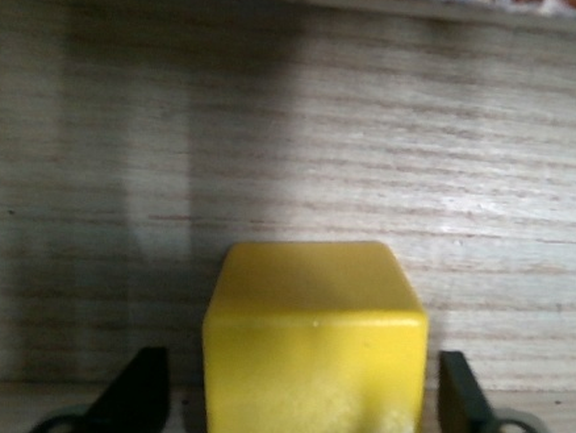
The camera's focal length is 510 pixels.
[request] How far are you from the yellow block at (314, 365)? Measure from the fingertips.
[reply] 5.2 centimeters
